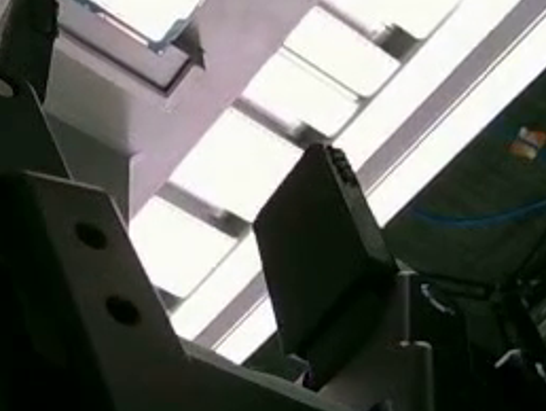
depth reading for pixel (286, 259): 15 cm
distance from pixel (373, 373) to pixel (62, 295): 5 cm
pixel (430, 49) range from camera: 26 cm
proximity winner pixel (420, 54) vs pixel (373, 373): pixel (373, 373)
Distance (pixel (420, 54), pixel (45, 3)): 15 cm
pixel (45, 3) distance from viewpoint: 14 cm
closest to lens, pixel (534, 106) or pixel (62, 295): pixel (62, 295)
